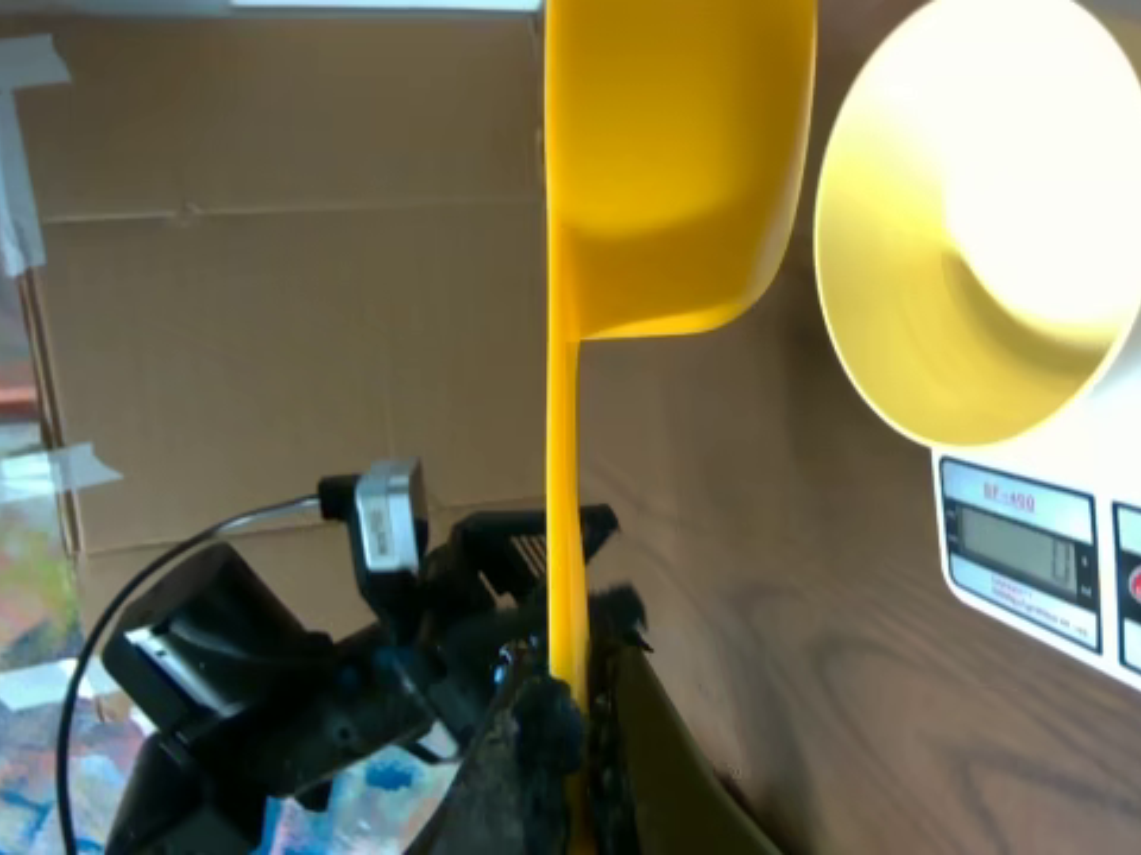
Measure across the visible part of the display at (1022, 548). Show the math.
Physical size ≈ 4.4 cm
Endpoints: (960, 523), (1072, 569)
Size in the image = √((1072 − 960)² + (569 − 523)²) = 121 px
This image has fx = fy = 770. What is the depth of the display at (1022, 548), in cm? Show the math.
Distance from the camera = focal length × physical size / size in the image = 770 × 4.4 / 121 = 28.0 cm
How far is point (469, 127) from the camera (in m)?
0.932
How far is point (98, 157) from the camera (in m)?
0.847
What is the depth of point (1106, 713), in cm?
26.6
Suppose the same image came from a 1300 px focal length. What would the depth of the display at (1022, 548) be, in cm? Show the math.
Distance from the camera = focal length × physical size / size in the image = 1300 × 4.4 / 121 = 47.3 cm
